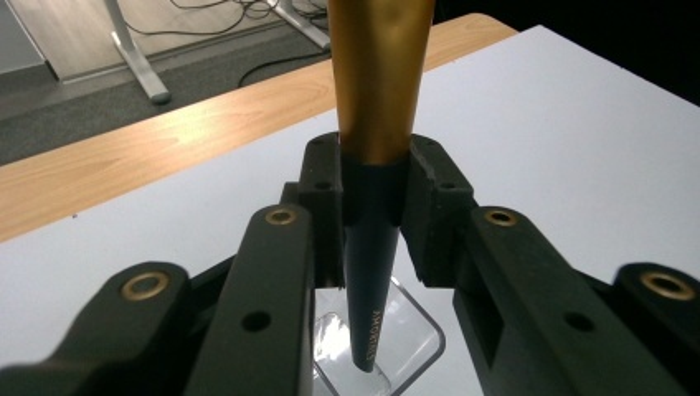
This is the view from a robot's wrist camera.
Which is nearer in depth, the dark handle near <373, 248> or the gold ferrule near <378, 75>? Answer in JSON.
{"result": "gold ferrule"}
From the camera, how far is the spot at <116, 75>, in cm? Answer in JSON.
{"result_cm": 135.1}
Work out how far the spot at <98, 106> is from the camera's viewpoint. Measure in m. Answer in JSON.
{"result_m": 1.232}
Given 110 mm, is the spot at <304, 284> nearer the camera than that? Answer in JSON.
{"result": true}
